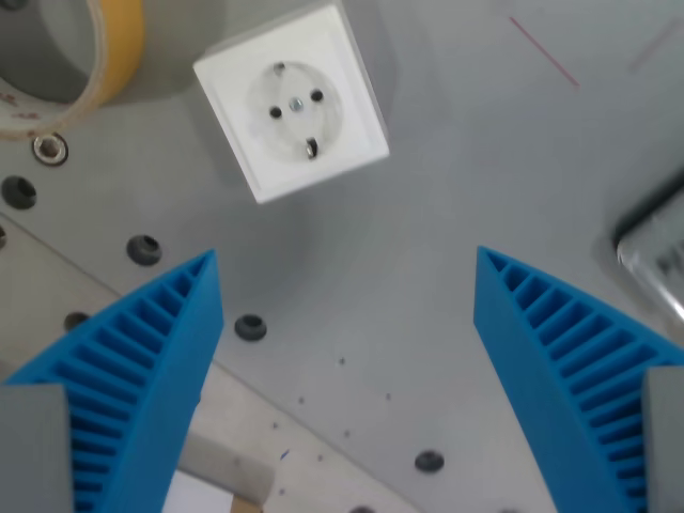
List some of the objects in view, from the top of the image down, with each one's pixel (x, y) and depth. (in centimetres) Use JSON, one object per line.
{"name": "yellow tape roll", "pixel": [118, 25], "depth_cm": 26.0}
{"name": "white power socket", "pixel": [294, 98], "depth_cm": 27.5}
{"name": "silver metal object", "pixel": [296, 105], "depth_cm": 27.6}
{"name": "silver metal object", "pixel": [51, 150], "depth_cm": 31.8}
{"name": "silver metal object", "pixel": [653, 251], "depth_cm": 32.3}

